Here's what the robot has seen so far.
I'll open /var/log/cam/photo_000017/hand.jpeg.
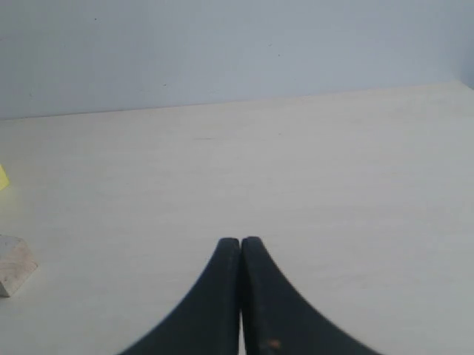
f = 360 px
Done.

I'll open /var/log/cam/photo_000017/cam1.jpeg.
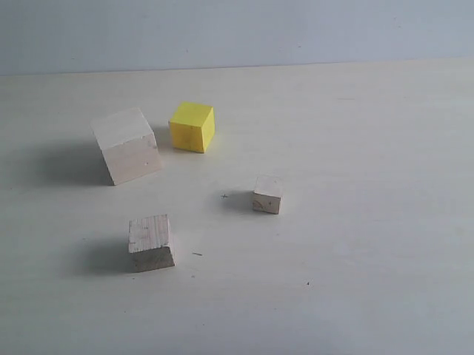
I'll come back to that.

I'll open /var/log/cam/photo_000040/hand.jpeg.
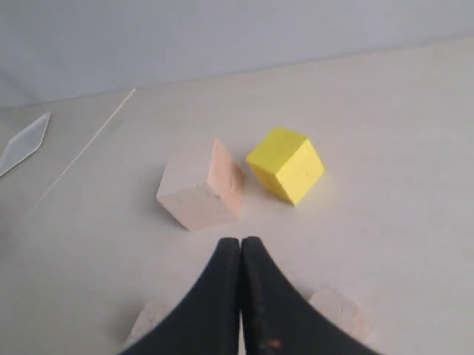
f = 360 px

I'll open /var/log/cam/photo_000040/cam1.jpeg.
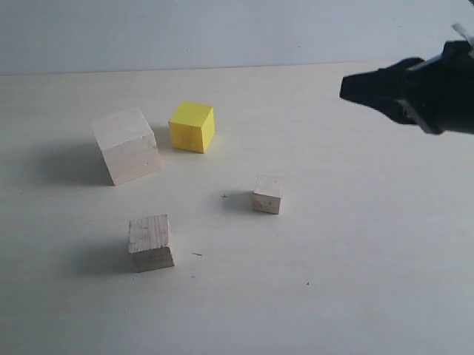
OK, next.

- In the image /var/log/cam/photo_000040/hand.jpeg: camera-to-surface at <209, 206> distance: 18.3 inches
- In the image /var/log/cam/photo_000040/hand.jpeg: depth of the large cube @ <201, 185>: 17.3 inches
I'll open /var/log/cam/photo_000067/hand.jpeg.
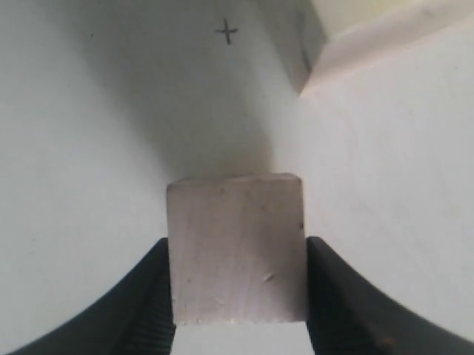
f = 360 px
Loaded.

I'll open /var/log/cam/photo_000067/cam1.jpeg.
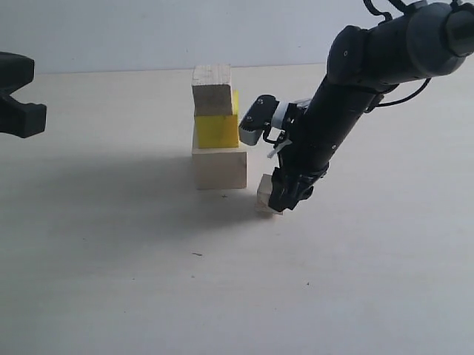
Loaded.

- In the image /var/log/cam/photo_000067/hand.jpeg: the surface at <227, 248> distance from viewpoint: 3.8 inches
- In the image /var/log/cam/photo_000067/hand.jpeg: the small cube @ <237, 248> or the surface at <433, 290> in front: the small cube @ <237, 248>
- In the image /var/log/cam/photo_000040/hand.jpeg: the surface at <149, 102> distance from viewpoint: 36.1 inches
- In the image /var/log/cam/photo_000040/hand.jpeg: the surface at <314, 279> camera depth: 14.9 inches
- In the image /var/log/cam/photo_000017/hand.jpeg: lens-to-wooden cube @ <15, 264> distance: 13.5 inches
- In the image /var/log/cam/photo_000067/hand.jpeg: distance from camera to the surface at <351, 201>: 5.7 inches
